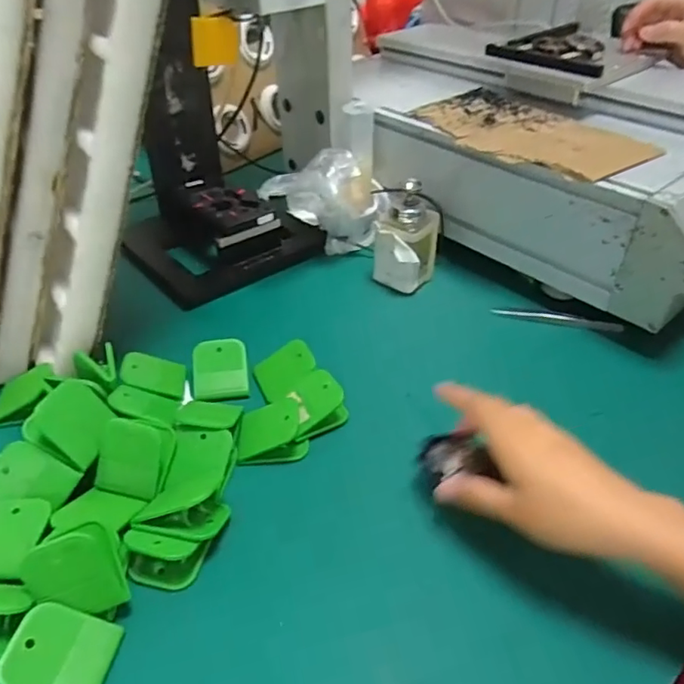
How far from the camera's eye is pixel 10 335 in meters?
0.482

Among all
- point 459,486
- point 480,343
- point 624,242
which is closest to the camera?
point 459,486

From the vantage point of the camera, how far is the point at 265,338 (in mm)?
682

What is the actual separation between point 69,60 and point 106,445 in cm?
27.6

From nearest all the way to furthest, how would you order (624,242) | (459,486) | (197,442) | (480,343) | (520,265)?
(459,486), (197,442), (624,242), (520,265), (480,343)

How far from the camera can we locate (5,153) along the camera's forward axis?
1.287ft

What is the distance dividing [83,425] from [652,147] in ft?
1.835

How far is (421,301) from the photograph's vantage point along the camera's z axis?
66.6cm

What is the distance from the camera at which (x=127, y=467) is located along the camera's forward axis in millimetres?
400

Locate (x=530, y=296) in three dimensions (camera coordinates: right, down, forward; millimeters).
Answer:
(204, -50, 601)

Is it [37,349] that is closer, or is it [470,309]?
[37,349]

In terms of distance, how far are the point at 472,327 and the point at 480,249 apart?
92mm

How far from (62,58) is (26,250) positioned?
150 mm

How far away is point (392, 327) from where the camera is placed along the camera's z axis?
678mm

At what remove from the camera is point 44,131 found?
410 millimetres

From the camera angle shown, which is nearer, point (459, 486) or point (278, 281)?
point (459, 486)

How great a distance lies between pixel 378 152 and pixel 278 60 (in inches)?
6.68

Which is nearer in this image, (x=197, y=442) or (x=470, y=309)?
(x=197, y=442)

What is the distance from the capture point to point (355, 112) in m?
0.624

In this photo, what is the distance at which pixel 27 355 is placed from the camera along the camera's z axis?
50.1 cm

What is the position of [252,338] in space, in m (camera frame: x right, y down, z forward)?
(-0.110, -0.004, 0.679)

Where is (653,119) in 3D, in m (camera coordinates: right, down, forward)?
(0.328, -0.234, 0.584)

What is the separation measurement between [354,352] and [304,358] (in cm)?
20.6
